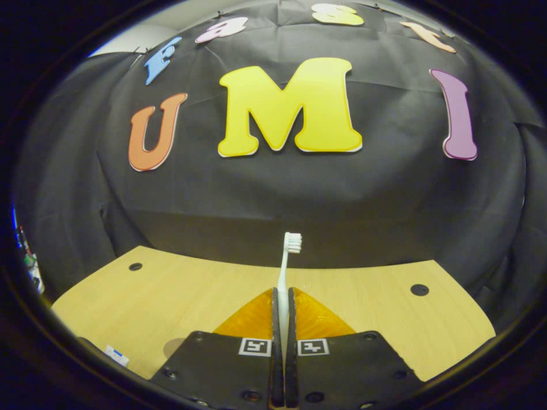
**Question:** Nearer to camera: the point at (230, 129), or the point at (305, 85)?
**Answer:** point at (305, 85)

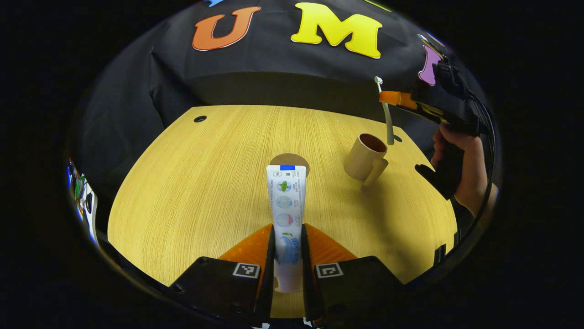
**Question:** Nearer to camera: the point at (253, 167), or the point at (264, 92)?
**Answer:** point at (253, 167)

